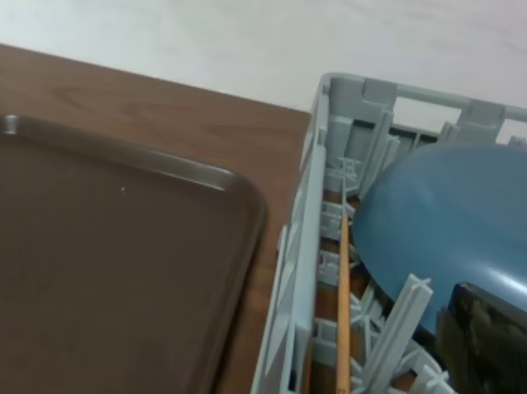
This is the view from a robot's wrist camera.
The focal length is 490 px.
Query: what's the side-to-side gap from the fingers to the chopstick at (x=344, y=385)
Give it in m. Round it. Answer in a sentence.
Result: The left/right gap between the gripper fingers and the chopstick at (x=344, y=385) measures 0.08 meters to the right.
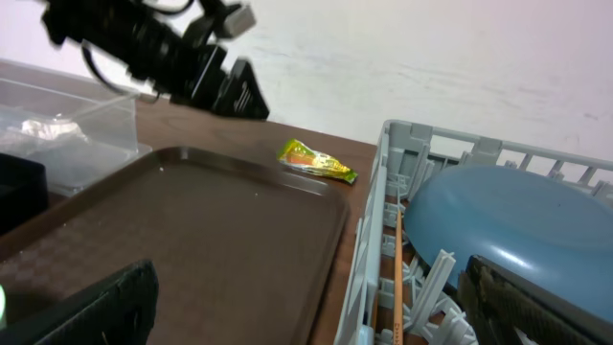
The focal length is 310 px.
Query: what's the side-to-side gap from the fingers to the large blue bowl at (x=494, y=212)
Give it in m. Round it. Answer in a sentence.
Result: The left/right gap between the gripper fingers and the large blue bowl at (x=494, y=212) measures 0.16 meters to the right.
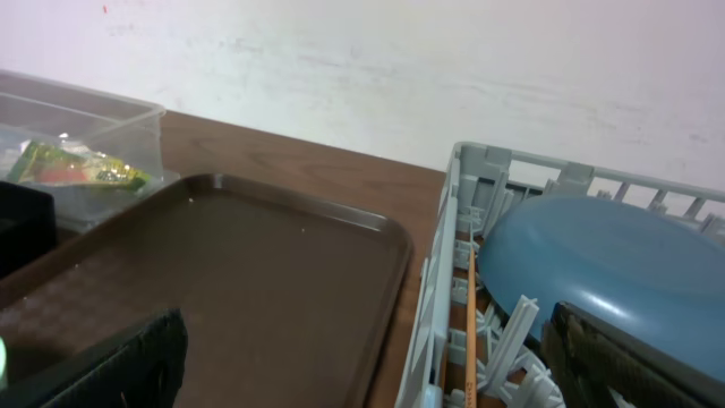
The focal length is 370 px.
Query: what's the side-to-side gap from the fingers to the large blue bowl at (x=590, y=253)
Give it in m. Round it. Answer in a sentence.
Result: The left/right gap between the gripper fingers and the large blue bowl at (x=590, y=253) measures 0.16 meters to the right.
